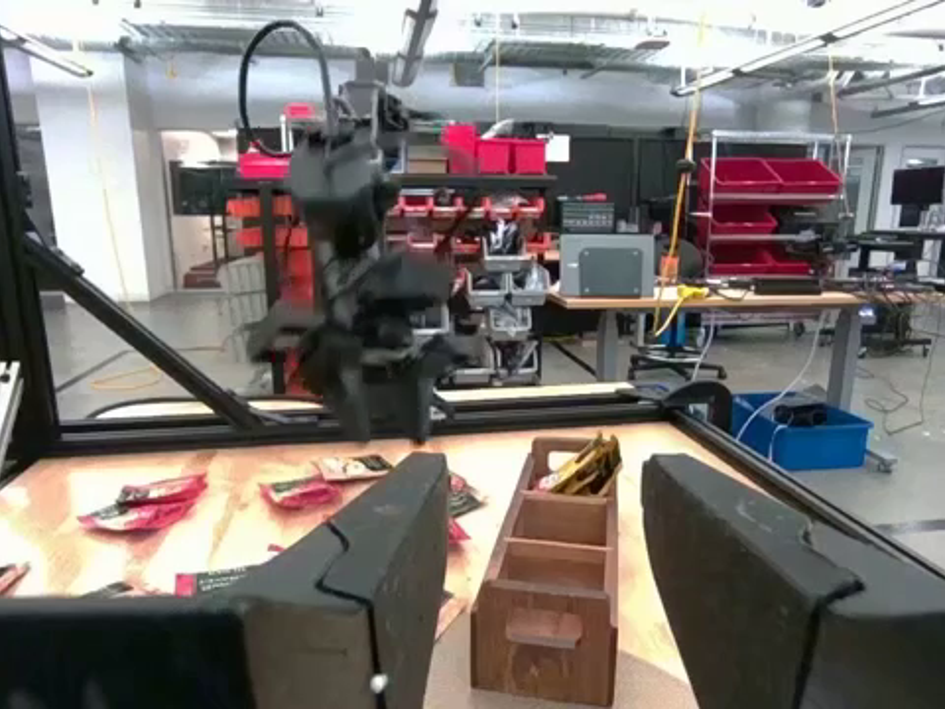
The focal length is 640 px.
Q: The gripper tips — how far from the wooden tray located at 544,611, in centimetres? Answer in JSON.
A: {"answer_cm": 26.6}
